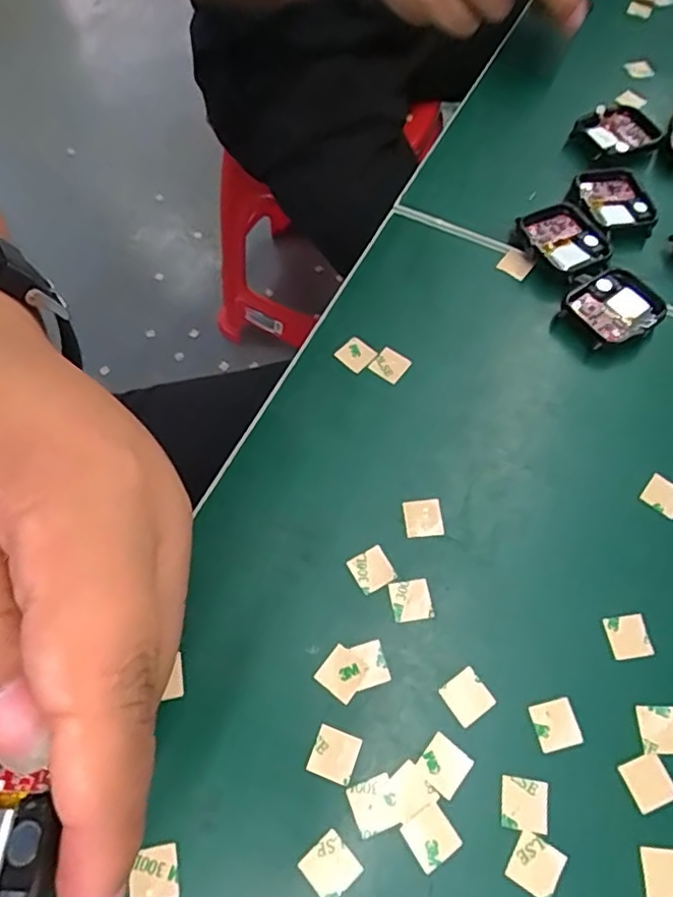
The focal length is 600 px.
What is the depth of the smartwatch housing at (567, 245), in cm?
31.3
